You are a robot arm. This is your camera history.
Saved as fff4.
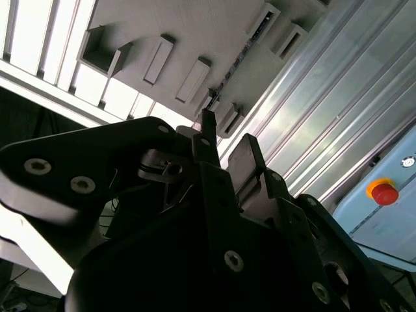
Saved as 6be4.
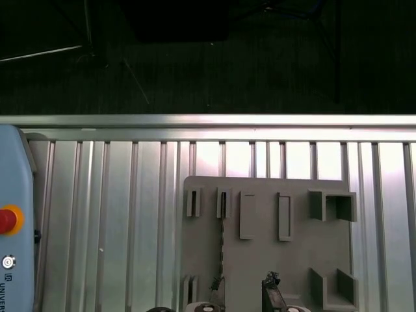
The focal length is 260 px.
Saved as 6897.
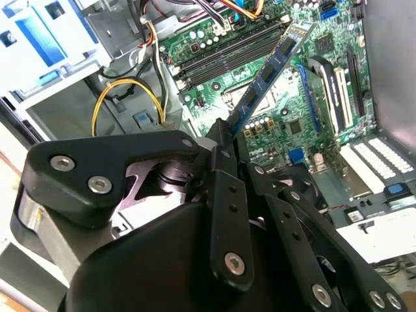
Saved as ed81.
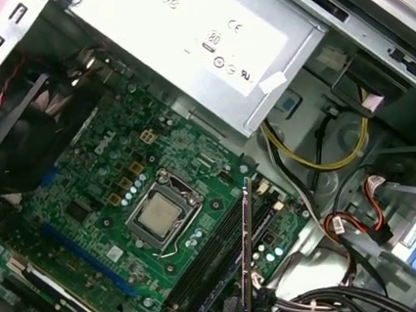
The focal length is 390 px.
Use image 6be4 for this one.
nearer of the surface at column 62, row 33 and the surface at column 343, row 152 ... The surface at column 343, row 152
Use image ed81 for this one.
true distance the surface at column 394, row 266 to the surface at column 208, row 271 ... 16.4 cm
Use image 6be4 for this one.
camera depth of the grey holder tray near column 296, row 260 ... 31.6 cm
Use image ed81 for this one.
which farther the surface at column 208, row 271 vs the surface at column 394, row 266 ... The surface at column 208, row 271
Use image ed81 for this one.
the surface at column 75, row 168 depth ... 37.7 cm
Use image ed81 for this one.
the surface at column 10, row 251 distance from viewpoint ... 30.5 cm
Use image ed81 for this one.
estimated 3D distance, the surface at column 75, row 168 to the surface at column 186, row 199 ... 11.2 cm
